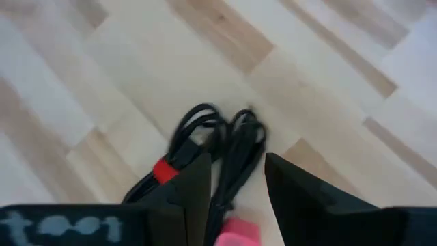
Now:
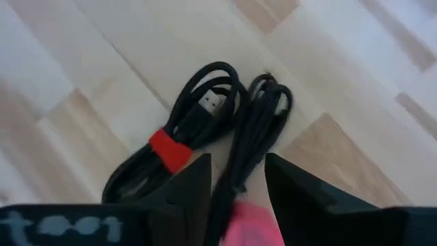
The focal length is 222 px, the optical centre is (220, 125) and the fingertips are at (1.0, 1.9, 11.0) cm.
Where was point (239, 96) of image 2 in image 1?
[225, 128]
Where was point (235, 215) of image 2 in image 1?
[225, 229]
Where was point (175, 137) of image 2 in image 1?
[173, 165]
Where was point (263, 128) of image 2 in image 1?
[244, 154]
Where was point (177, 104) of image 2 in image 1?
[174, 138]
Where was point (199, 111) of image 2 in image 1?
[191, 143]
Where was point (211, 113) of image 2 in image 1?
[201, 143]
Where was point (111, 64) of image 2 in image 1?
[122, 105]
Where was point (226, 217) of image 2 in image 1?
[216, 232]
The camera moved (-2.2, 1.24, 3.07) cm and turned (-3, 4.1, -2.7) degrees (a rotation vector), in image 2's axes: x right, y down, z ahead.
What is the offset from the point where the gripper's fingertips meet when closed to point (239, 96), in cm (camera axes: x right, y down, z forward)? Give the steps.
Same point in image 1: (225, 128)
Lens distortion: small
Corrected for the turn = (225, 128) rotated by (3, -4.1, 2.7) degrees = (209, 116)
Shift in x = 209 - 239 = -30 px
Pixels from centre = 209 - 220 = -11 px
Depth = (focal length * move right - pixels from centre * move ahead) / shift = (222 * (-2.2) - (-11) * 3.07) / (-30) = (-488.4 - (-33.77)) / (-30) = -454.63 / (-30) = 15.2 cm
Right of the camera = (x - centre x) * depth / focal length = (239 - 220) * 15.2 / 222 = 1.3 cm
Down from the camera = (y - centre y) * depth / focal length = (96 - 125) * 15.2 / 222 = -2.0 cm
From the fingertips = (right, down, depth) - fingertips = (1.3, -2.0, 15.2) - (1.0, 1.9, 11.0) = (0.3, -3.9, 4.2) cm
Between the fingers? no
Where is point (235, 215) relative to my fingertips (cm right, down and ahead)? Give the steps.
Same point in image 1: (225, 229)
Lens distortion: small
Corrected for the turn = (225, 229) rotated by (3, -4.1, 2.7) degrees = (205, 215)
Shift in x = 205 - 235 = -30 px
Pixels from centre = 205 - 220 = -15 px
Depth = (focal length * move right - pixels from centre * move ahead) / shift = (222 * (-2.2) - (-15) * 3.07) / (-30) = (-488.4 - (-46.05)) / (-30) = -442.35 / (-30) = 14.7 cm
Right of the camera = (x - centre x) * depth / focal length = (235 - 220) * 14.7 / 222 = 1.0 cm
Down from the camera = (y - centre y) * depth / focal length = (215 - 125) * 14.7 / 222 = 6.0 cm
From the fingertips = (right, down, depth) - fingertips = (1.0, 6.0, 14.7) - (1.0, 1.9, 11.0) = (0.0, 4.1, 3.7) cm
Between the fingers? no
